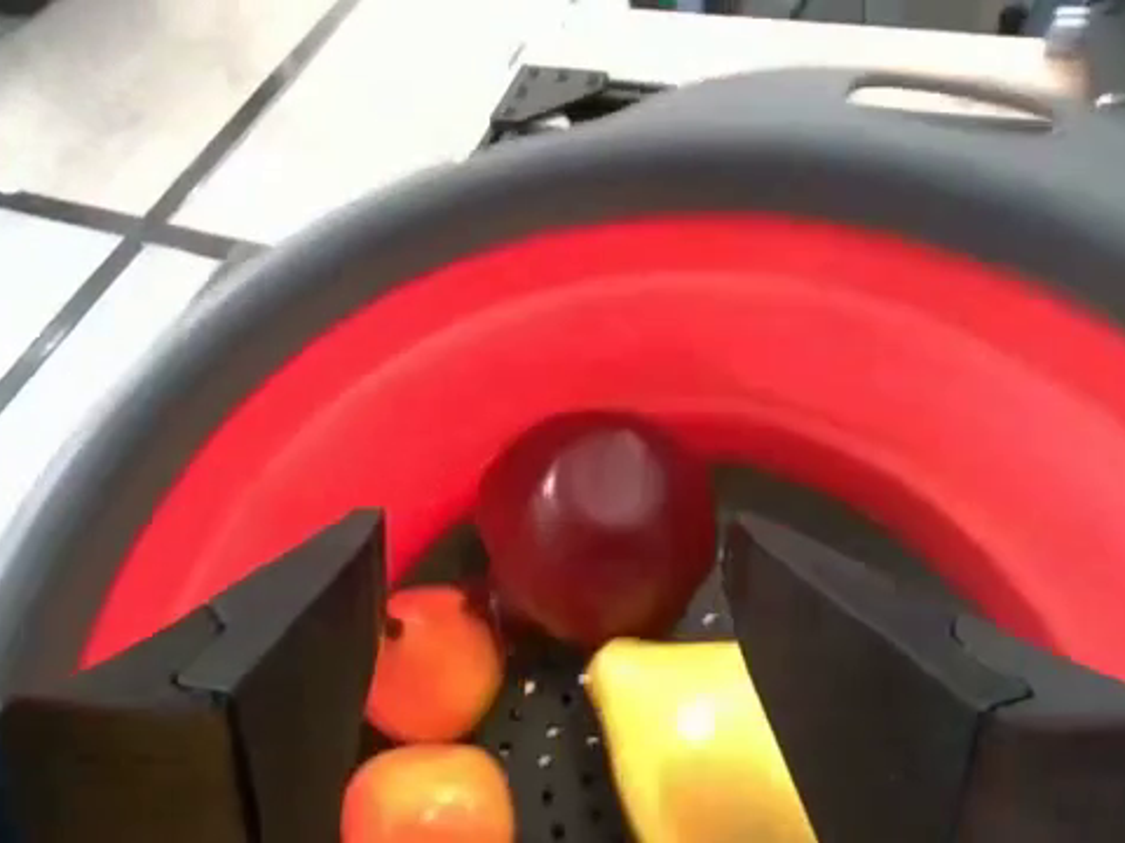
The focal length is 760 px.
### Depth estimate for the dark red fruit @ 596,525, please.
About 5.5 inches from the camera.

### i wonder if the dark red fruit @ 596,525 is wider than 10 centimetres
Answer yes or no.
no

